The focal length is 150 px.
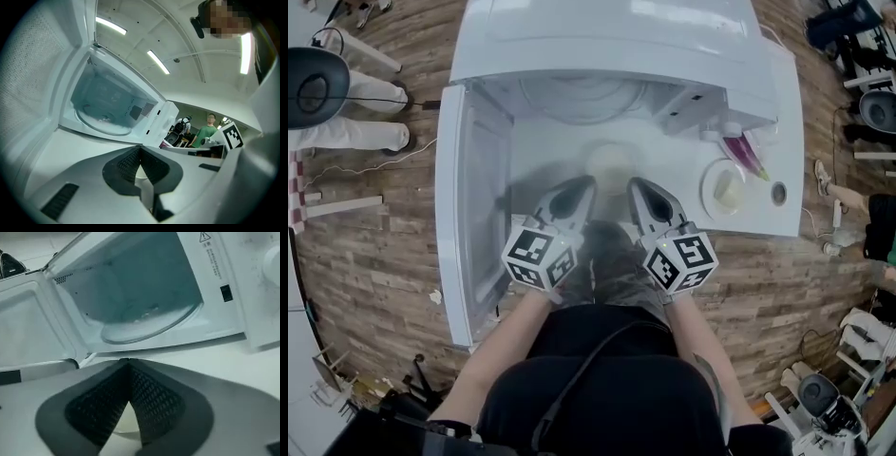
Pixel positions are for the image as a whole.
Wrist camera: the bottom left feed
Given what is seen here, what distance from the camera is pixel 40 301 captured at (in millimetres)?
258

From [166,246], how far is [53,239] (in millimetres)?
3705

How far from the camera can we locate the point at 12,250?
1.858 m

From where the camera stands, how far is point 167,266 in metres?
0.396

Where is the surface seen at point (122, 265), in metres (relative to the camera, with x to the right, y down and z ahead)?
(-0.059, -0.263, 0.445)

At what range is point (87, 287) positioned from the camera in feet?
1.232

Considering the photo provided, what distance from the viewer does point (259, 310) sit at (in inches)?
5.40

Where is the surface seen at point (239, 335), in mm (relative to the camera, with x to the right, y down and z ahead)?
(156, -4, 213)

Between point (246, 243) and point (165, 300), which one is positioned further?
point (165, 300)

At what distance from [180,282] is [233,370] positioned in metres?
0.316

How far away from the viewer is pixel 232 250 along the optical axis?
11.1 centimetres

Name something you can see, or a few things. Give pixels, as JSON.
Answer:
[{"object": "food", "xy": [125, 420]}]

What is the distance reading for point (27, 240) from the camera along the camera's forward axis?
203.8 cm

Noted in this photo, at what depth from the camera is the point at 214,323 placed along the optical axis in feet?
0.658

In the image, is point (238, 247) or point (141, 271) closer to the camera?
point (238, 247)

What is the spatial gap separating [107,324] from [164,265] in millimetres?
246

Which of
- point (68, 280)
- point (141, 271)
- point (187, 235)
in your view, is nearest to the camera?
point (187, 235)

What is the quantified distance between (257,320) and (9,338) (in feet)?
1.239
